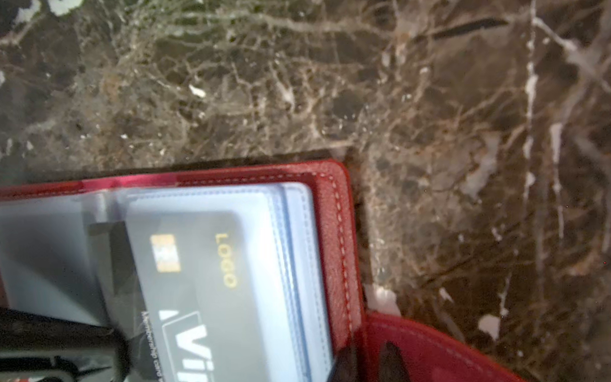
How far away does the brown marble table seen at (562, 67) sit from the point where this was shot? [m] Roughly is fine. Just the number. 0.06
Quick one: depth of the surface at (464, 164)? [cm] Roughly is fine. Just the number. 8
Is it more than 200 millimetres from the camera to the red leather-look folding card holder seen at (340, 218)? No.
